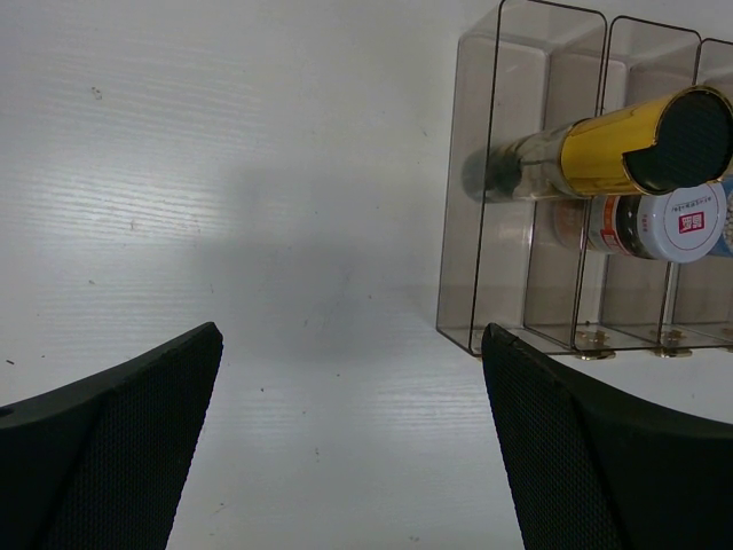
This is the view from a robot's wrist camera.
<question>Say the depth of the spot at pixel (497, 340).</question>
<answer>It's about 128 millimetres away.</answer>
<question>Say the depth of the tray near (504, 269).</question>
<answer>It's about 363 millimetres away.</answer>
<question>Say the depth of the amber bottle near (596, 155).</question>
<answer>It's about 208 millimetres away.</answer>
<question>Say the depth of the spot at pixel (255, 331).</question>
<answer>It's about 317 millimetres away.</answer>
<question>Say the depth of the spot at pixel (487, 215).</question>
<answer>It's about 353 millimetres away.</answer>
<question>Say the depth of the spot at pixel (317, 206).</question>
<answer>It's about 316 millimetres away.</answer>
